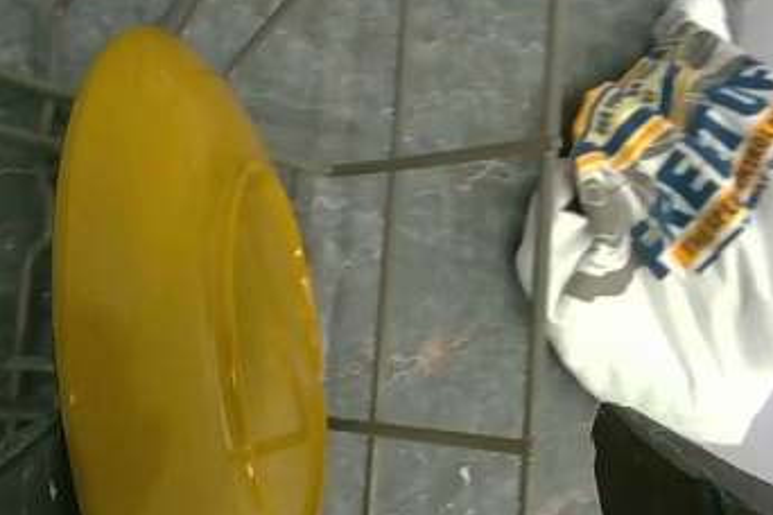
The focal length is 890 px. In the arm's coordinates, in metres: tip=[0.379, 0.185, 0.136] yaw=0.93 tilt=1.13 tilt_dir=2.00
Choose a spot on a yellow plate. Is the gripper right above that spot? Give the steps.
Yellow plate: pixel (186, 328)
Going straight down, the gripper lands at: (268, 424)
Offset right in the image ≈ -0.023 m
Offset up in the image ≈ 0.017 m
Image right, in the arm's axes = (cos(yaw), sin(yaw)) = (cos(0.93), sin(0.93)) = (0.598, 0.802)
Image up, in the arm's axes = (-sin(yaw), cos(yaw)) = (-0.802, 0.598)
Move = offset right * image right + offset up * image up = -0.023 * (0.598, 0.802) + 0.017 * (-0.802, 0.598) = (-0.027, -0.008) m
New position = tip + move = (0.379, 0.185) + (-0.027, -0.008) = (0.352, 0.177) m
Length of the move = sqrt((-0.027)^2 + (-0.008)^2) = 0.028 m
Lined up (within 0.02 m)? 0.028 >= 0.02, so no
